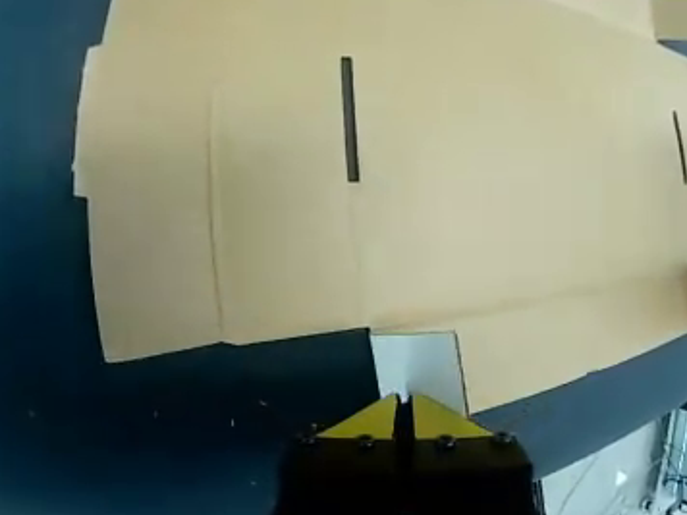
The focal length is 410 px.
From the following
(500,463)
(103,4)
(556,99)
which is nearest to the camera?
(500,463)

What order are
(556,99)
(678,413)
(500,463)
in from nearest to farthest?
(500,463), (556,99), (678,413)

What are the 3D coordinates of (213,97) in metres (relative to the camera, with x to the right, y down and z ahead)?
(-0.043, -0.051, 0.120)

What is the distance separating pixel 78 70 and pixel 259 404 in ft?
0.430

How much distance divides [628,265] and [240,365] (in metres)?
0.175

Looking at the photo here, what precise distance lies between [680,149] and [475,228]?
0.158 metres

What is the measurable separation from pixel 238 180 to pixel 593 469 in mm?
1519

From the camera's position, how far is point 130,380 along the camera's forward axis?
0.117 meters

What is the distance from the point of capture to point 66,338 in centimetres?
11.1

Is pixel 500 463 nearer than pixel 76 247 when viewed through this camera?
Yes

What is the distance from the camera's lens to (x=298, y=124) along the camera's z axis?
12.7cm

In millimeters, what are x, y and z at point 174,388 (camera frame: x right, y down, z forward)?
(-56, 42, 120)

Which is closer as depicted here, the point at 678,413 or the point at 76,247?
the point at 76,247

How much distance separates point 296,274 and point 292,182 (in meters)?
0.029

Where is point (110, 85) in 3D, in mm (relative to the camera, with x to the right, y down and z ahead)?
(-81, -56, 112)

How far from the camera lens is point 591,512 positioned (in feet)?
3.613

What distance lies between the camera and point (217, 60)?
0.392ft

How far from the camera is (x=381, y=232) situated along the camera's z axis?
0.133m

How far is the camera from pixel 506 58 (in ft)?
0.469

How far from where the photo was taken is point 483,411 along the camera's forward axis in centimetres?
14.4

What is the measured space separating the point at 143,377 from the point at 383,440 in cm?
8.2

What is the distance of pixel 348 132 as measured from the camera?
0.427ft

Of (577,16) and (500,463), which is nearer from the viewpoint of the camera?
(500,463)
